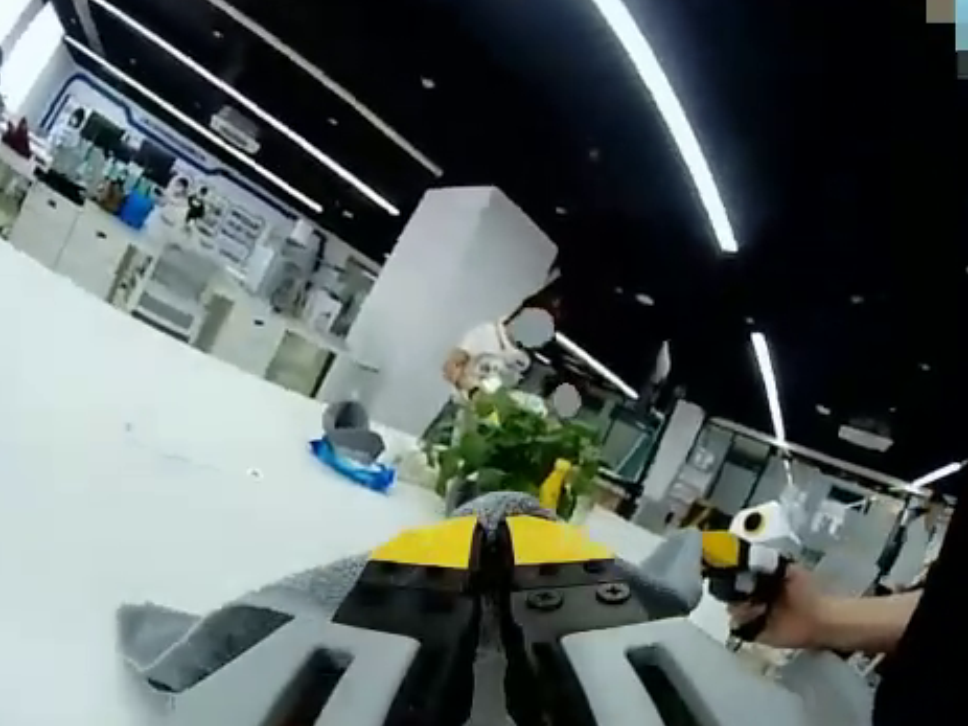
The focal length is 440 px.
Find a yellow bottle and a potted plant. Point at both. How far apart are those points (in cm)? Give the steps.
Yellow bottle: at (552, 486), depth ≈ 82.8 cm
Potted plant: at (511, 442), depth ≈ 86.7 cm
Gap in the image plane ≈ 11.7 cm
Depth gap = 86.7 − 82.8 = 3.9 cm
Straight-line distance = √(gap in the image plane² + depth gap²) = √(11.7² + 3.9²) = 12.3 cm
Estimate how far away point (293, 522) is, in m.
0.48
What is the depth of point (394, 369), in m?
3.48
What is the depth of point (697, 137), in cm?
201.1
